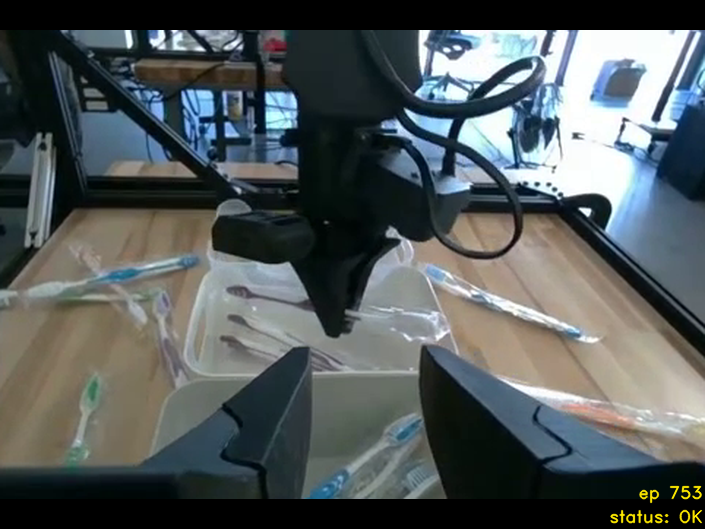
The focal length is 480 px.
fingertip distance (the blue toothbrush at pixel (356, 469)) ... 21.2 cm
